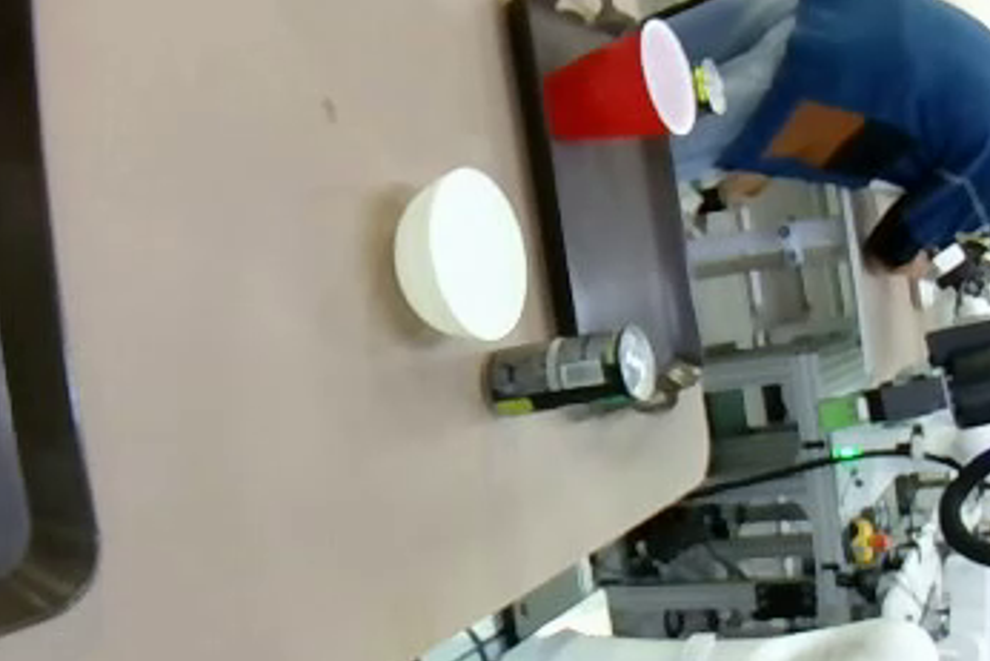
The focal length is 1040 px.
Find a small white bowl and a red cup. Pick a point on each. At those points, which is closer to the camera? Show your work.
Small white bowl: pixel (462, 267), depth ≈ 65.0 cm
Red cup: pixel (628, 87), depth ≈ 85.5 cm
Compare the depths: 65.0 < 85.5
Answer: small white bowl
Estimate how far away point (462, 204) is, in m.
0.65
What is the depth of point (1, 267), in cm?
41.2
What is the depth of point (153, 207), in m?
0.50
